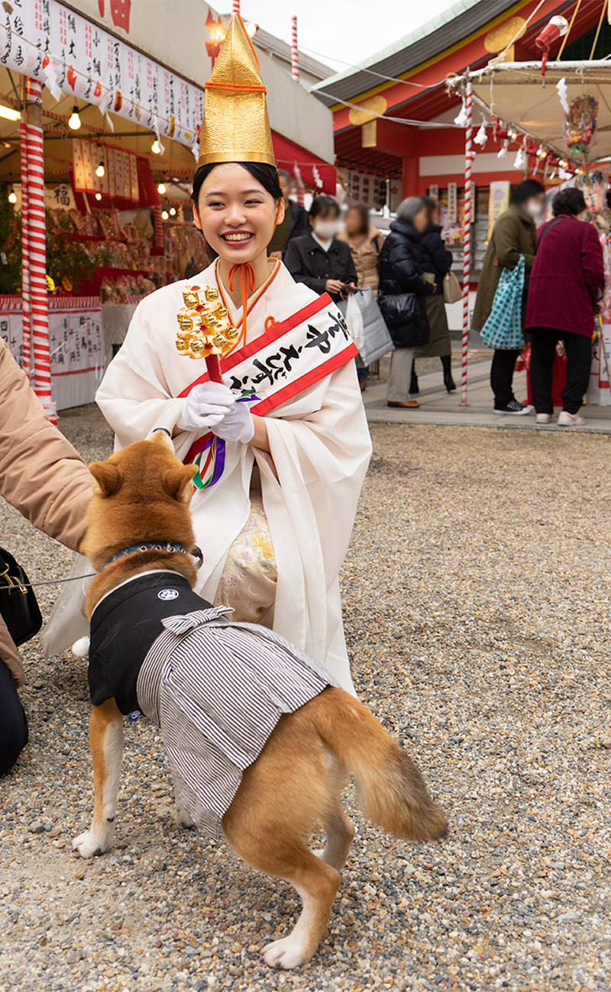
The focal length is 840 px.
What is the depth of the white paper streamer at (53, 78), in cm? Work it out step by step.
Opposite edges: (46, 55), (58, 102)
Real size ≈ 32.5 cm
Size in pixels = √((58 − 46)² + (102 − 55)²) = 49 px
Depth = focal length × real size ÷ size in pixels = 840 × 32.5 ÷ 49 = 557.1 cm
